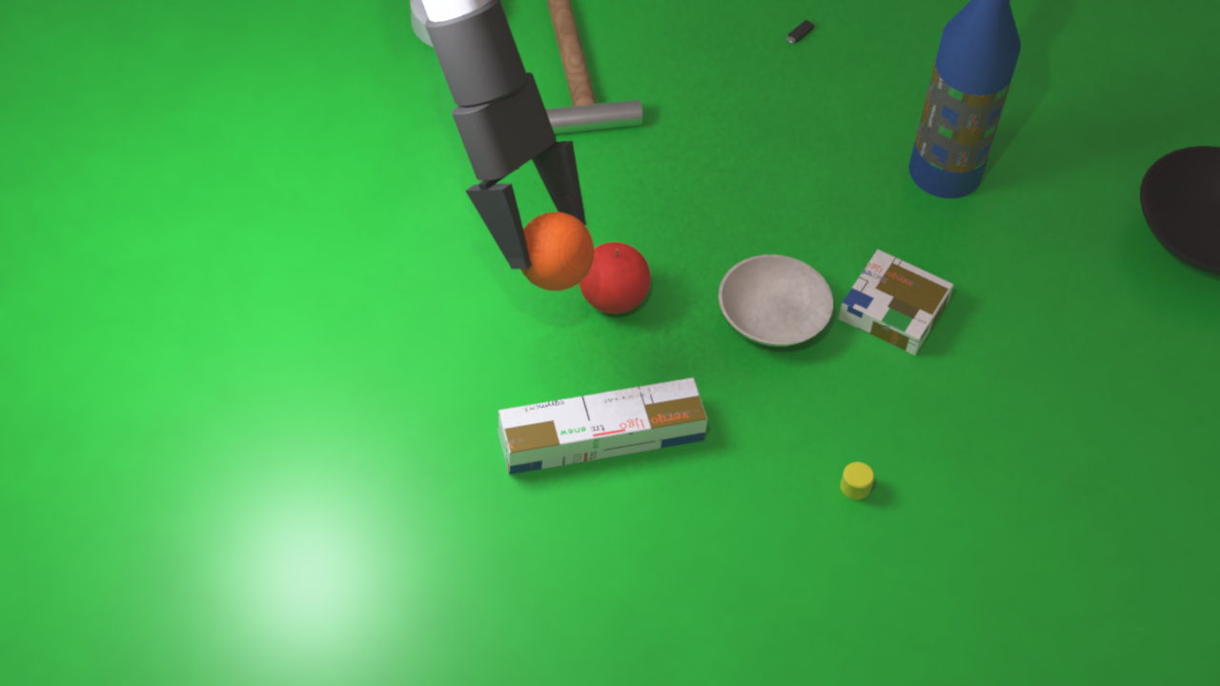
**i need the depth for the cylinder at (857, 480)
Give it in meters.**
1.81 m, roughly.

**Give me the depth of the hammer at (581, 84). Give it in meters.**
The depth is 2.09 m.

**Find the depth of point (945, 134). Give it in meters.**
Roughly 1.99 m from the viewpoint.

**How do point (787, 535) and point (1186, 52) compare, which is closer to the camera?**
It's point (787, 535).

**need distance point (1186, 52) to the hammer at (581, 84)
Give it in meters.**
The distance is about 0.67 m.

